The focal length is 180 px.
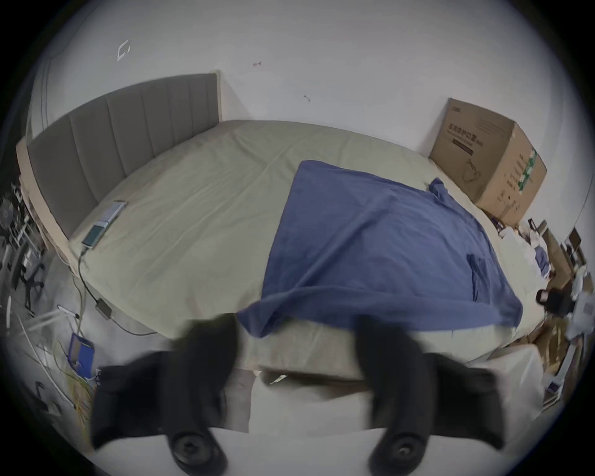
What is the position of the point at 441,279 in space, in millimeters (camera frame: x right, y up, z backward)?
(263, -74, -248)

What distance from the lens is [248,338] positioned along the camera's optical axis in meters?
0.175

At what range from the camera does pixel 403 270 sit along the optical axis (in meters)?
0.258

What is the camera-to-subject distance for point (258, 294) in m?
0.218

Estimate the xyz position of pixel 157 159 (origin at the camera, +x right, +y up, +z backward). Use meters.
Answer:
(-0.572, 0.324, -0.522)

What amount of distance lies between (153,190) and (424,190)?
33.58 inches

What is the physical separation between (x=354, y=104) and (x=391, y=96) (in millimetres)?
258

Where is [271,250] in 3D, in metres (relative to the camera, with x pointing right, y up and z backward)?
(-0.041, -0.019, -0.268)

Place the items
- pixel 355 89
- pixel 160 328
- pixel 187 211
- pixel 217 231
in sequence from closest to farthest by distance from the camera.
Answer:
pixel 160 328, pixel 217 231, pixel 187 211, pixel 355 89

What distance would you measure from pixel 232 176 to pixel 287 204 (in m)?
0.186

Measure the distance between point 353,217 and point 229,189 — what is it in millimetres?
283

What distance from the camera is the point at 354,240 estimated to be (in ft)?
0.971

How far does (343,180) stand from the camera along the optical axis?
0.443 m

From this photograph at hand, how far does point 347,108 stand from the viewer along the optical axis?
88.7 cm

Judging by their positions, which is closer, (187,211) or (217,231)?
(217,231)

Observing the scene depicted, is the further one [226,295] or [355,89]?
[355,89]

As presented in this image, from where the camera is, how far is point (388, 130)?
92.9cm

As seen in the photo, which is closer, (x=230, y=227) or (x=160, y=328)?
(x=160, y=328)

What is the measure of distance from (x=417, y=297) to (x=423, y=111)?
4.123 feet

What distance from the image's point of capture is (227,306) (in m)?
0.202

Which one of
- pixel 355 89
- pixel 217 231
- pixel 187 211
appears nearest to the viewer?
pixel 217 231

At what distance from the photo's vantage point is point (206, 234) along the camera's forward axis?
27.9 centimetres

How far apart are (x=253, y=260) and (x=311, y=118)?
42.99 inches
